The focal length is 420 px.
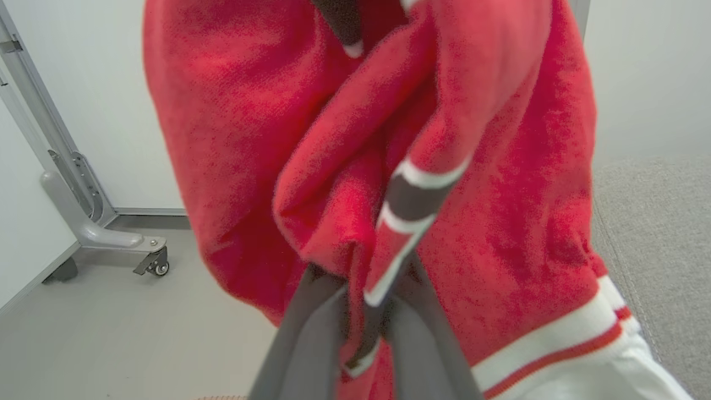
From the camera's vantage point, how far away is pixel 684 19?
56.7 cm

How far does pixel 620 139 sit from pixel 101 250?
1.121m

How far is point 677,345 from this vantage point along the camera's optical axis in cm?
26.8

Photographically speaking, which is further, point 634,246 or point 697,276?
point 634,246

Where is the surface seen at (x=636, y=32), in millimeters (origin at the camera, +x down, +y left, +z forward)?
(-243, -407, 589)

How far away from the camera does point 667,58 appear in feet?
1.966

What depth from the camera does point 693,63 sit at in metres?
0.595

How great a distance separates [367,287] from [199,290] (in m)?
0.868

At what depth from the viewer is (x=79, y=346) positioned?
786 millimetres

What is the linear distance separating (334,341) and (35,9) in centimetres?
100.0

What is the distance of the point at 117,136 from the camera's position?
0.901 metres

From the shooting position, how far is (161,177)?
0.943m

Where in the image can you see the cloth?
(487, 178)

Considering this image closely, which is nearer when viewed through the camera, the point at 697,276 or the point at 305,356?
the point at 305,356

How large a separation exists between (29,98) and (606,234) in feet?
3.438

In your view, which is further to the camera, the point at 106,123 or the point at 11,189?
the point at 106,123

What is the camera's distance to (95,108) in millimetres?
869

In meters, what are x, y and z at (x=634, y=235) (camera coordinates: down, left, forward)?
(0.030, -0.236, 0.352)
